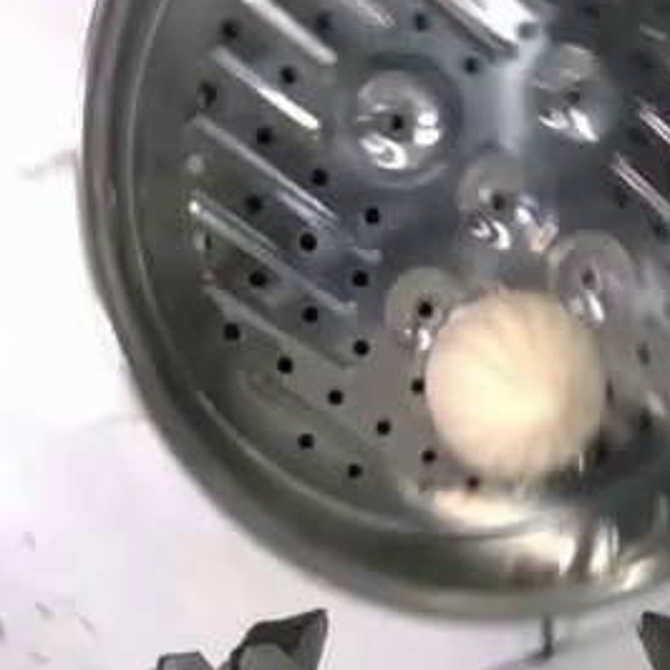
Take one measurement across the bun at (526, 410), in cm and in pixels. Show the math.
Physical span ≈ 8.4 cm
Opposite edges: (471, 299), (558, 473)
Apparent span = √((558 - 471)² + (473 - 299)²) = 195 px
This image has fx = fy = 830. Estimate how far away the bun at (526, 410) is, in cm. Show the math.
Depth = focal length · physical span / apparent span = 830 · 8.4 / 195 = 35.8 cm
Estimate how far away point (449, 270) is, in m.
0.374
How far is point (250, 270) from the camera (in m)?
0.349
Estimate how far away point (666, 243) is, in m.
0.375
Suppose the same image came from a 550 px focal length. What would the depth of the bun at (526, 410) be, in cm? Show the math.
Depth = focal length · physical span / apparent span = 550 · 8.4 / 195 = 23.7 cm
